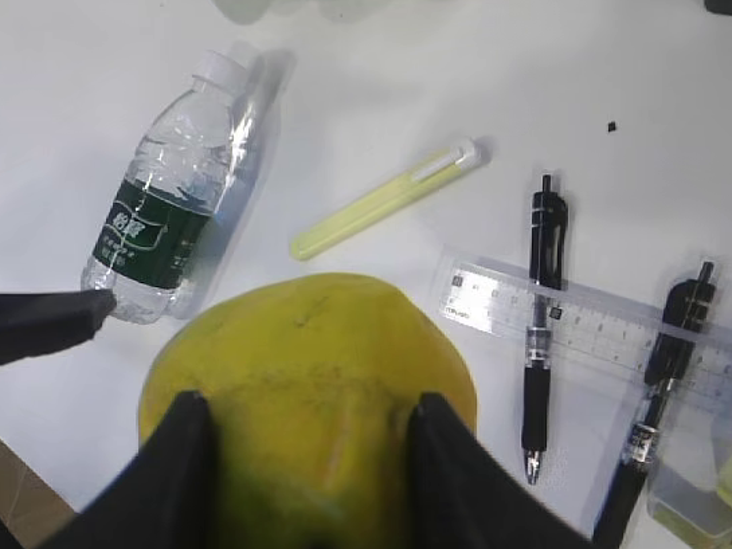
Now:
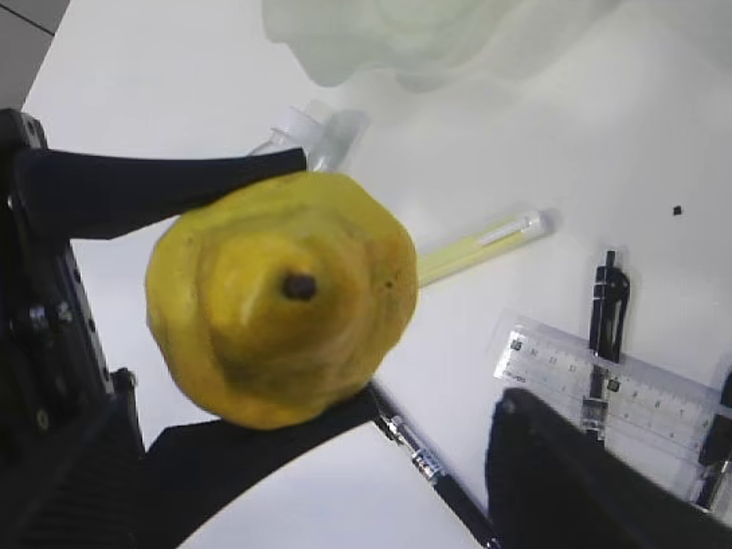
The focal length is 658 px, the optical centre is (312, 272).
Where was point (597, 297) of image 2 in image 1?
[535, 224]
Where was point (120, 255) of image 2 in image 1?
[53, 225]
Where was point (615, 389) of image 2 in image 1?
[558, 317]
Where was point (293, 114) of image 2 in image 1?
[214, 58]
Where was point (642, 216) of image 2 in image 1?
[576, 136]
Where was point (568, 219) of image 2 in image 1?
[503, 146]
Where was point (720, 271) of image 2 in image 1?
[656, 186]
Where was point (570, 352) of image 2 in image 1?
[511, 283]
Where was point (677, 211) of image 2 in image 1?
[612, 127]
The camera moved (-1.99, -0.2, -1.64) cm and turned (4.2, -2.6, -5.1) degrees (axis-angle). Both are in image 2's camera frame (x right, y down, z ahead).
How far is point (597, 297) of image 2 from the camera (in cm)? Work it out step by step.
Same point in image 1: (535, 224)
Lens distortion: small
With the camera's turn undone = (535, 224) rotated by (-4.2, 2.6, 5.1) degrees = (570, 294)
Disparity in x = 570 − 597 = -27 px
Pixels from centre = 570 − 312 = 258 px
Depth = (focal length × move right − pixels from centre × move ahead) ÷ disparity = (658 × (-1.99) − 258 × (-1.64)) ÷ (-27) = (-1309.42 − (-423.12)) ÷ (-27) = -886.3 ÷ (-27) = 32.8 cm
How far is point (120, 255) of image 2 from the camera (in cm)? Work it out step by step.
Same point in image 1: (53, 225)
Lens distortion: small
With the camera's turn undone = (53, 225) rotated by (-4.2, 2.6, 5.1) degrees = (91, 253)
Disparity in x = 91 − 120 = -29 px
Pixels from centre = 91 − 312 = -221 px
Depth = (focal length × move right − pixels from centre × move ahead) ÷ disparity = (658 × (-1.99) − (-221) × (-1.64)) ÷ (-29) = (-1309.42 − 362.44) ÷ (-29) = -1671.86 ÷ (-29) = 57.7 cm
